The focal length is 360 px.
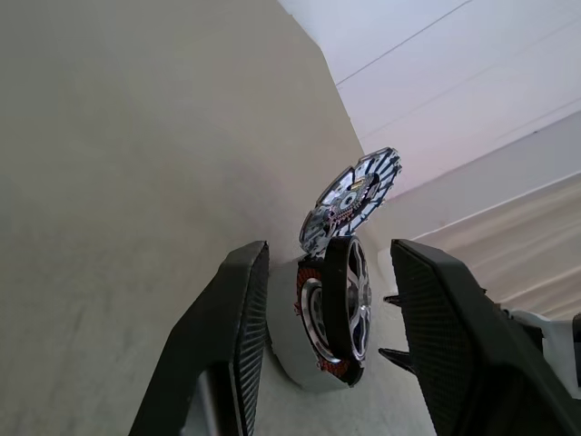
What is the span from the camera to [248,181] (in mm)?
282

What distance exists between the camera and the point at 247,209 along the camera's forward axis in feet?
0.861

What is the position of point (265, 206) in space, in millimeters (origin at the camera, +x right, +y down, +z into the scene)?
(-20, -12, 288)

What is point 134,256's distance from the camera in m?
0.157

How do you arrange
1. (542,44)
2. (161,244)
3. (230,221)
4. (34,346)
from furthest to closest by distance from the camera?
(542,44) > (230,221) > (161,244) > (34,346)

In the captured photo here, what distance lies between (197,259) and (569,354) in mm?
255

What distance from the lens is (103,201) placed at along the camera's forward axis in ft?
0.510

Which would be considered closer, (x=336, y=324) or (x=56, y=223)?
(x=56, y=223)

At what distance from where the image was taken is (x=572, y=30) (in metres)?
0.833

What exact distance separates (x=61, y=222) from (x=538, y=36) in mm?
1067

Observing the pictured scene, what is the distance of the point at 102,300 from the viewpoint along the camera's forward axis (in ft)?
0.447

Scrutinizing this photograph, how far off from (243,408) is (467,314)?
0.045 m

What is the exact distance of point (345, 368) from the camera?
0.228 meters

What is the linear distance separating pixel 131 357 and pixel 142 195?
77mm

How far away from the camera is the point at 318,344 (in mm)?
219

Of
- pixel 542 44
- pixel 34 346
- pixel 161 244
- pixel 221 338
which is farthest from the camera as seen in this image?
pixel 542 44

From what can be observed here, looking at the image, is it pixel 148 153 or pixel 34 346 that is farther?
pixel 148 153

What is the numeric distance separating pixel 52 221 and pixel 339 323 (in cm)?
16.0

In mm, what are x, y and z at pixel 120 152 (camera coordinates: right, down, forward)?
(-83, -34, 175)

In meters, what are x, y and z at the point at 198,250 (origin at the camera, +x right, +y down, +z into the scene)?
(-0.050, 0.016, 0.196)

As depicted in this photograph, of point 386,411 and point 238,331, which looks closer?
point 238,331

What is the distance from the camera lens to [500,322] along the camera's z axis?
0.065 metres

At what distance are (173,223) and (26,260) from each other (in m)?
0.074
